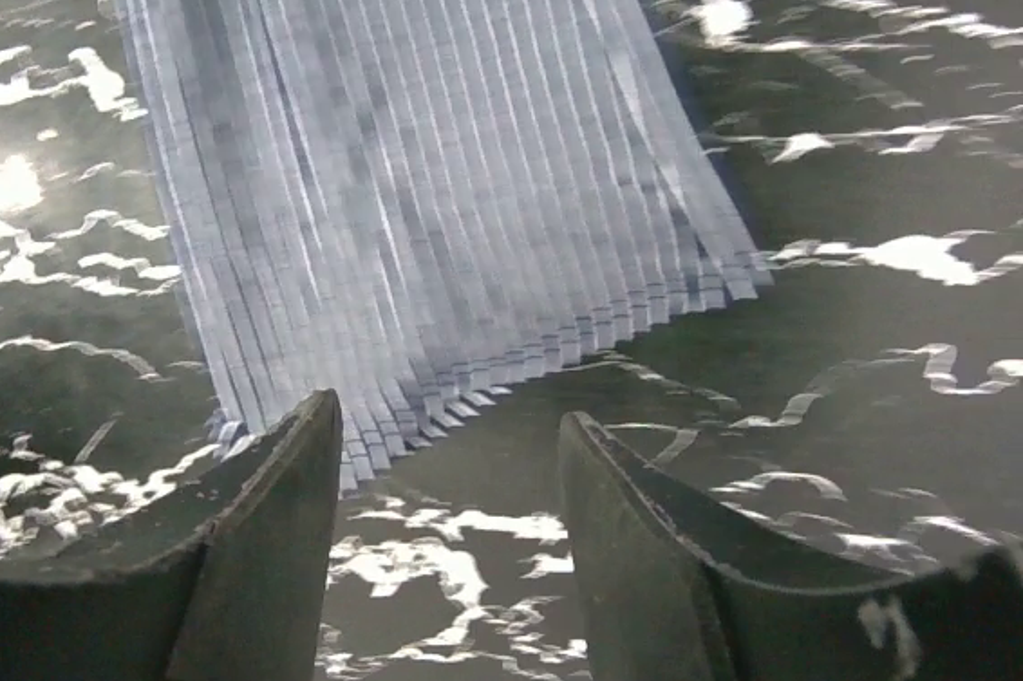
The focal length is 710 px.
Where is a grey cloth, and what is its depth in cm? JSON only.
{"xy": [441, 188], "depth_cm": 24.0}
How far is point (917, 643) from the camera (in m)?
0.040
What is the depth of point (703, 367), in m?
0.243
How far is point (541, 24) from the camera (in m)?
0.224
